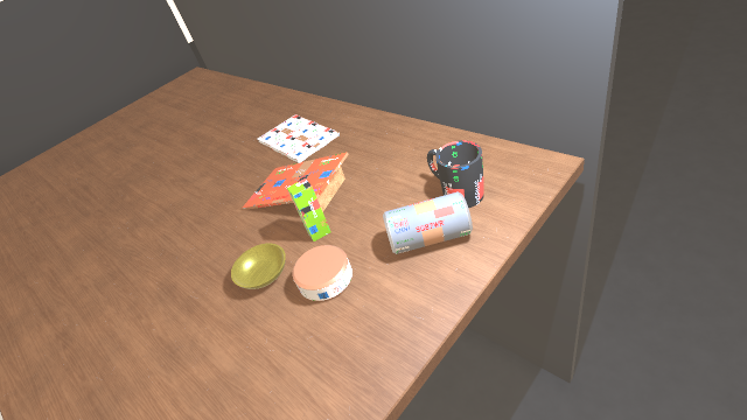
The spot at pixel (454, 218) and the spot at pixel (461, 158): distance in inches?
5

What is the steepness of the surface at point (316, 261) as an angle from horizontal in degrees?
0

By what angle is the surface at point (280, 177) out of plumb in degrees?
75

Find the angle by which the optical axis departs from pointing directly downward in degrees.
50

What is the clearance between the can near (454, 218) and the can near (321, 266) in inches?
3

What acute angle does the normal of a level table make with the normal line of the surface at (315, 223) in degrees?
90

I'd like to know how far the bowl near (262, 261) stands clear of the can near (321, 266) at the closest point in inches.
1

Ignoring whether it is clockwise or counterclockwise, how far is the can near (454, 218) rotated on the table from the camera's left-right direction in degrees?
8

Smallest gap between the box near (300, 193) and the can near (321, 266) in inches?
2

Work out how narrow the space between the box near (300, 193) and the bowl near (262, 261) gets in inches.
2

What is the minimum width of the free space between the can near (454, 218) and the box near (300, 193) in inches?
4

